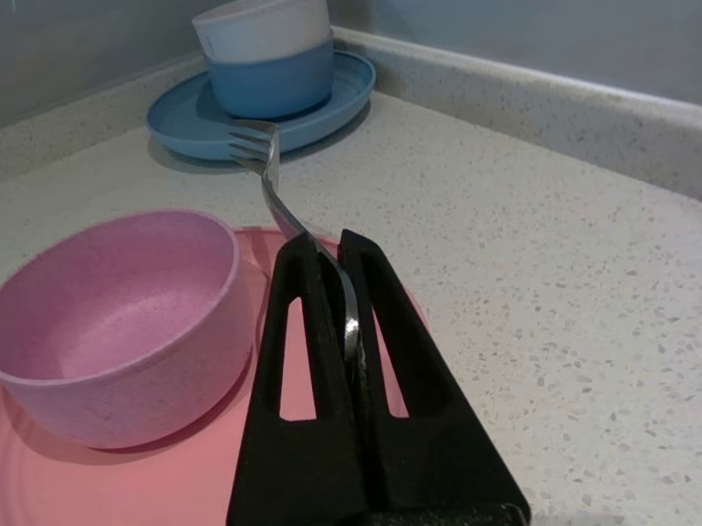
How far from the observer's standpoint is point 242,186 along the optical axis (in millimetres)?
418

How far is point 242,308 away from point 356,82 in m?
0.357

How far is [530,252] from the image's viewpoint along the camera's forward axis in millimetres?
333

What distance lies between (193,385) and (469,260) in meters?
0.183

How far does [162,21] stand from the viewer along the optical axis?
0.556 meters

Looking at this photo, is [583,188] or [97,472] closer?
[97,472]

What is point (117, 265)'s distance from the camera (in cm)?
28.4

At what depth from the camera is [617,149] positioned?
38.3 centimetres

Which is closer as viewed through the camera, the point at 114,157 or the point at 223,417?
the point at 223,417

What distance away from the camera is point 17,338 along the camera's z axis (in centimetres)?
23.6

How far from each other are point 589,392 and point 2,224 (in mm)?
424

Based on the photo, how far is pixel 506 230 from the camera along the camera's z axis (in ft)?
1.155

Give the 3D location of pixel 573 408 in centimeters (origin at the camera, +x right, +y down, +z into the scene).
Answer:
(9.3, 6.2, 24.6)

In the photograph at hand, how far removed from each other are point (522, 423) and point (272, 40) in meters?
0.346

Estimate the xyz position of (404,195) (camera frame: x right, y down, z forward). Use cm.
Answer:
(3.4, -4.7, 39.3)

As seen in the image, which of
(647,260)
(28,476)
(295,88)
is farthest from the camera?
(295,88)

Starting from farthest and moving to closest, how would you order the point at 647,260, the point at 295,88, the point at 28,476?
the point at 295,88 > the point at 647,260 > the point at 28,476

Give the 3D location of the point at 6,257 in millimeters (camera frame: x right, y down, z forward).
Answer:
(-249, -4, 376)

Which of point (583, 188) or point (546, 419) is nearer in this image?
point (546, 419)

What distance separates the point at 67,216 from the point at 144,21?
0.244m

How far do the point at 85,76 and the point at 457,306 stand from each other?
44.0cm

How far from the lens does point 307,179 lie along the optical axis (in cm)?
41.9

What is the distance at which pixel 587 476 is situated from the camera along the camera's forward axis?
0.221 meters
